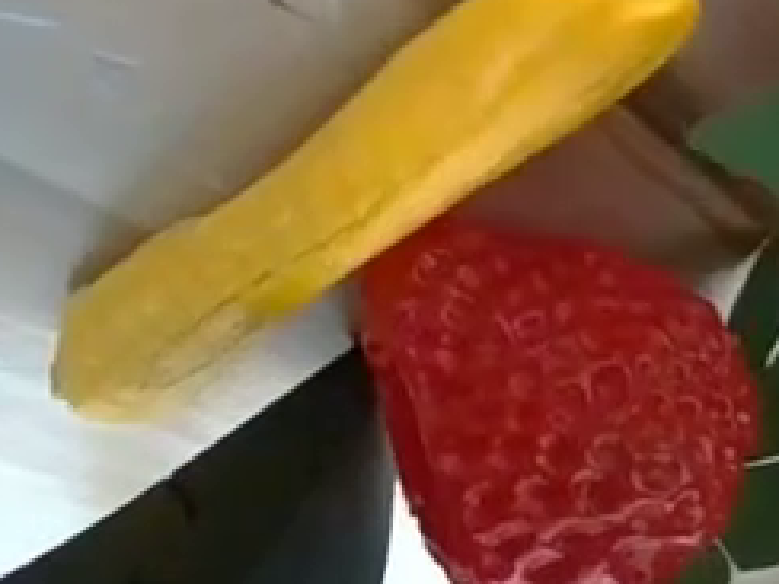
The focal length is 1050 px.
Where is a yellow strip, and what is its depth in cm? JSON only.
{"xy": [375, 164], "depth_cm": 7.8}
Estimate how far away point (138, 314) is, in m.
0.089
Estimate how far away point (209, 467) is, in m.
0.075
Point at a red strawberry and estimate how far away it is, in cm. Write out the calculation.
Position in the image: (560, 416)
Endpoints: (393, 457), (740, 360)
Size in the image = √((740 - 393)² + (457 - 360)²) = 360 px
True size ≈ 3.1 cm
Distance = focal length · true size / size in the image = 1050 · 3.1 / 360 = 9.0 cm
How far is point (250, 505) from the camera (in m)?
0.069
